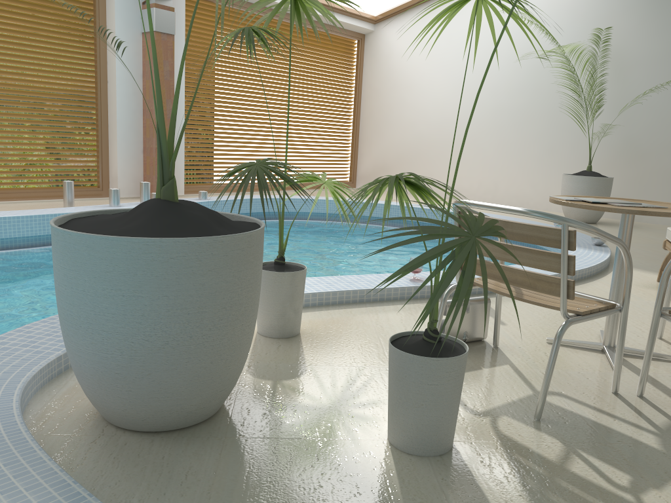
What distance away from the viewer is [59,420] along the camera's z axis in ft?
6.13

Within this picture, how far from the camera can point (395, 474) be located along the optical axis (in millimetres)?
1668

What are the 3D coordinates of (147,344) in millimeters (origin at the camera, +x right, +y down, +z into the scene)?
(-531, 264, 1642)

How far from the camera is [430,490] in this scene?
1.60 meters

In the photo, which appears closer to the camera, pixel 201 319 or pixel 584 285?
pixel 201 319

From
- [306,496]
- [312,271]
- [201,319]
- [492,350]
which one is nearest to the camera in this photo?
[306,496]

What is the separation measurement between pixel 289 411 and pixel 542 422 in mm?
884

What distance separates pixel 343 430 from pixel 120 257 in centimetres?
90

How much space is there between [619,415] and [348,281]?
1793 millimetres

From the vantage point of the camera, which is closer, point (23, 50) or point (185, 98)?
point (23, 50)

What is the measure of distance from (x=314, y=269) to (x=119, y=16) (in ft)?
14.9

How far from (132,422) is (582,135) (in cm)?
871

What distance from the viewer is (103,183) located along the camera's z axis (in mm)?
7861

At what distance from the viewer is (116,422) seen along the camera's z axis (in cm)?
181

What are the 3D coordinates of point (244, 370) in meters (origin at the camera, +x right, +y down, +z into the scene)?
(-0.37, 0.48, 2.35)

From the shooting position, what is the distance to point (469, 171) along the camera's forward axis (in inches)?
403

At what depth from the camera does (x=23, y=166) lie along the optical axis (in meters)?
7.28

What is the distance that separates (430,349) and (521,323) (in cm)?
162

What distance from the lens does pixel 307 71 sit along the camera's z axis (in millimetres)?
10720

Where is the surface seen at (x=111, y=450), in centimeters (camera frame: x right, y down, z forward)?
(-66, 59, 171)

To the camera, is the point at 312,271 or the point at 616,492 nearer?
the point at 616,492

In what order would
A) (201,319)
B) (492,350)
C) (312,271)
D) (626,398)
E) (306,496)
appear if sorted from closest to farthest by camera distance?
(306,496), (201,319), (626,398), (492,350), (312,271)

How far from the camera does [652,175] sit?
8.34m
